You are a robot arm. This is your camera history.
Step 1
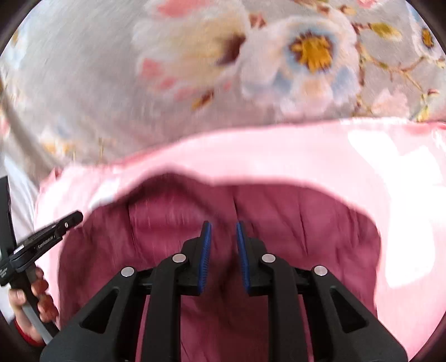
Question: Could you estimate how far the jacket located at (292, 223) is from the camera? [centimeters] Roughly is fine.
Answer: Approximately 16 cm

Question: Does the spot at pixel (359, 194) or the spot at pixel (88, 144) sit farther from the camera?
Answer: The spot at pixel (88, 144)

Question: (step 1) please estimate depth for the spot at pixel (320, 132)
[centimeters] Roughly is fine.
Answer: Approximately 26 cm

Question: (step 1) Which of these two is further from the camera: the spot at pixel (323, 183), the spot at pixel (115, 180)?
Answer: The spot at pixel (115, 180)

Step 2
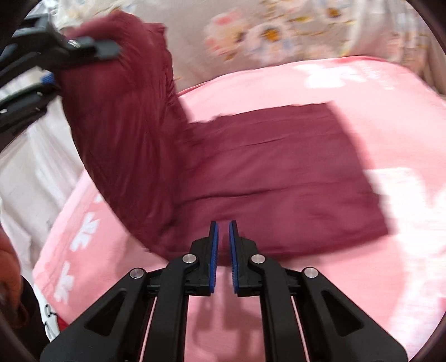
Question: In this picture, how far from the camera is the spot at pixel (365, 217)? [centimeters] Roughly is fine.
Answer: Approximately 12 cm

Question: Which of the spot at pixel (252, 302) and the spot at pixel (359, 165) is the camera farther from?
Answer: The spot at pixel (359, 165)

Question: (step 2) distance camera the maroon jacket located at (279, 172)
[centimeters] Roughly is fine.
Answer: Approximately 19 cm

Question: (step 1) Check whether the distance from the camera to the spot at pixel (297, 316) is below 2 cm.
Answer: No

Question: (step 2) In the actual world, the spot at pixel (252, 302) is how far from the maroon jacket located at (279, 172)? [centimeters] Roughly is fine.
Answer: Approximately 14 cm

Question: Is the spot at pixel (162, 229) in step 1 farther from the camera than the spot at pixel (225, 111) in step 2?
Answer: No

